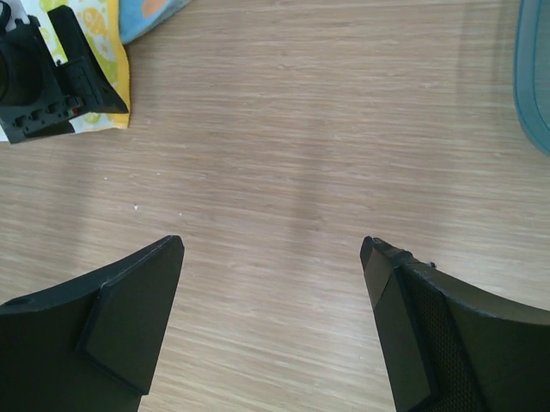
Q: In the left-right direction, how far is the blue towel located at <140, 16> from the fingers? Use a full sentence.
A: The side offset from the fingertips to the blue towel located at <140, 16> works out to 6.8 in to the left.
Q: What is the remaining forward travel for the fingers to reach the blue towel located at <140, 16>? Use a full sentence.
A: Along where the gripper points, the separation between its tips and the blue towel located at <140, 16> is 14.8 in.
